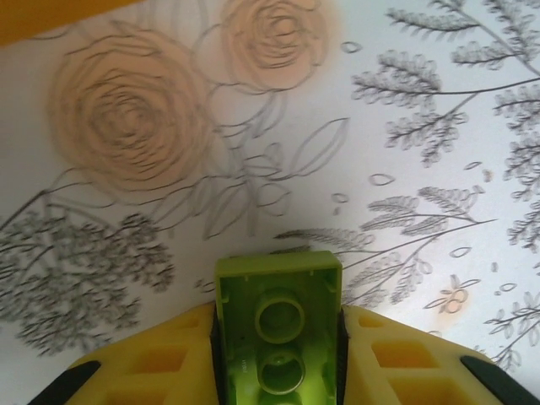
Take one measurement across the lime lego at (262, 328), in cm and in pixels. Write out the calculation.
Actual size ~ 3.1 cm
Edges: (216, 328), (343, 328)
Size in pixels = 343 - 216 = 127 px
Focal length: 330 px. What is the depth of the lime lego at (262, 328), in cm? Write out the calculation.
Distance from the camera = focal length * actual size / size in pixels = 330 * 3.1 / 127 = 8.1 cm
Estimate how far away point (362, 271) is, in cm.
10.0
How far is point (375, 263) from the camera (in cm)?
10.0
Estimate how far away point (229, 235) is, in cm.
9.2
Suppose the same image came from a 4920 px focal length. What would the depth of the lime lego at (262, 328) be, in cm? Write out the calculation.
Distance from the camera = focal length * actual size / size in pixels = 4920 * 3.1 / 127 = 120.1 cm
